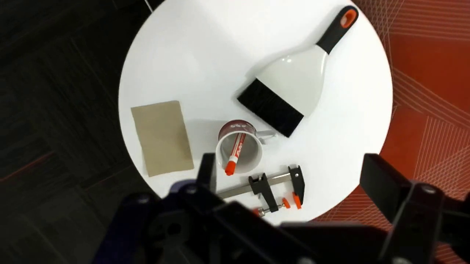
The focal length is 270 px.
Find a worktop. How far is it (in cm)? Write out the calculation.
Pixel: (165, 73)
Edges: (118, 112), (391, 112)
Span in pixels = 391 - 118 = 273 px
Actual span ≈ 60.7 cm
Depth = focal length · actual span / span in pixels = 270 · 60.7 / 273 = 60.0 cm
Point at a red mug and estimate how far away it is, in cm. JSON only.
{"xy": [237, 126], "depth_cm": 54.8}
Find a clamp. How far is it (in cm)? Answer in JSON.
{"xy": [266, 190], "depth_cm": 63.7}
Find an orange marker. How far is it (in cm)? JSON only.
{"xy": [236, 154], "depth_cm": 53.4}
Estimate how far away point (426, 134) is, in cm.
89.7
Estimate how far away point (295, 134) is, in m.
0.62
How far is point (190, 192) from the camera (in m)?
0.11
